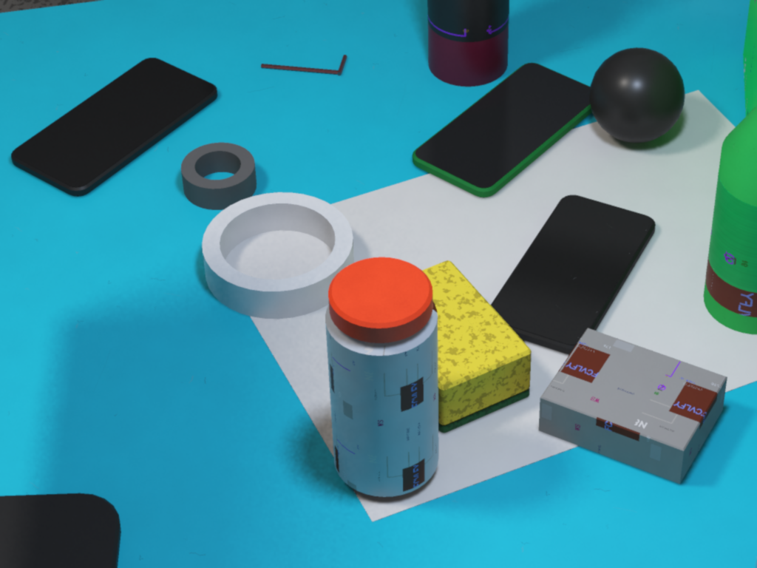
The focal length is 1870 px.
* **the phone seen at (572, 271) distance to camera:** 1.22 m.
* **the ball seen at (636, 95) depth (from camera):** 1.28 m.
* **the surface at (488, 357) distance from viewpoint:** 1.12 m.
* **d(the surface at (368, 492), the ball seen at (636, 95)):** 0.37 m.
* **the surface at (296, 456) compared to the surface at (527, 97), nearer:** The surface at (296, 456).
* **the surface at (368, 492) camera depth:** 1.08 m.
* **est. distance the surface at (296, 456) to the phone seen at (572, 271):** 0.23 m.
